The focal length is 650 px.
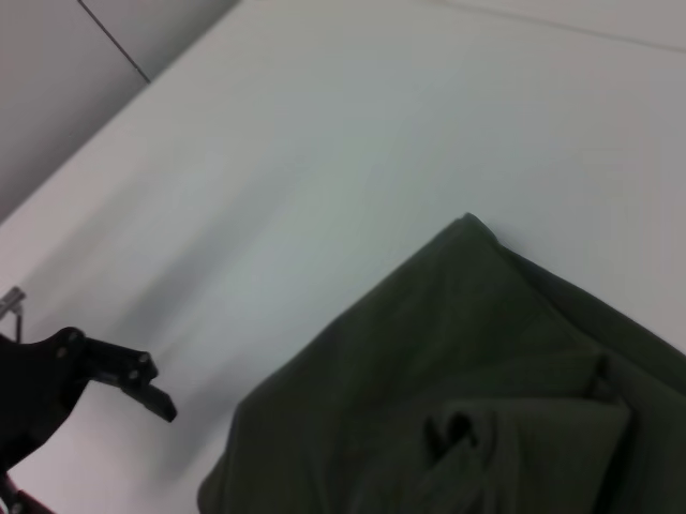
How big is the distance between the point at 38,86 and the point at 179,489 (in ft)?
1.715

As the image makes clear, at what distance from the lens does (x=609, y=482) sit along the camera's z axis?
0.973 ft

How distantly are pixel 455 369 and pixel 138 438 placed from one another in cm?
23.6

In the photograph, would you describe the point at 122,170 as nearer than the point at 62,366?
No

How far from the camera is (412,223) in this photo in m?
0.447

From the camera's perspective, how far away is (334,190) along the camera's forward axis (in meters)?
0.503

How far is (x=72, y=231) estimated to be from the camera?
63.1cm

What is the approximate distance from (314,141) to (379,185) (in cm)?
9.4

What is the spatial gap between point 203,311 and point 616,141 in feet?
1.021

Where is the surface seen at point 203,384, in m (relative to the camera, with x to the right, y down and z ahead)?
(-0.101, 0.087, 0.452)

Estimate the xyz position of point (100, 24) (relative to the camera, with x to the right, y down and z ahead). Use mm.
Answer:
(-281, -266, 741)

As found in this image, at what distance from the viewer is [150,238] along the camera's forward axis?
22.53 inches

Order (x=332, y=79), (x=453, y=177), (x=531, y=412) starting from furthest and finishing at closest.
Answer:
(x=332, y=79)
(x=453, y=177)
(x=531, y=412)

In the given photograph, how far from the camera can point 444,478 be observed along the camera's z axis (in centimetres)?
30.8

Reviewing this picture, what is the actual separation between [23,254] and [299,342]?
36.3cm

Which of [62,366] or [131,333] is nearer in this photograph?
[62,366]

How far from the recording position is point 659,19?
0.452 metres

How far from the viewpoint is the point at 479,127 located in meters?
0.472

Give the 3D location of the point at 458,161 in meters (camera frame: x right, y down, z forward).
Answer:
(0.077, -0.070, 0.463)

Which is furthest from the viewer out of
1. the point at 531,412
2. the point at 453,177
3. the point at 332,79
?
the point at 332,79

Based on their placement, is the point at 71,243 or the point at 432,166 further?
the point at 71,243

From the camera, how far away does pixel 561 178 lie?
0.415 metres

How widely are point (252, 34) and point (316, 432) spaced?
1.607 ft
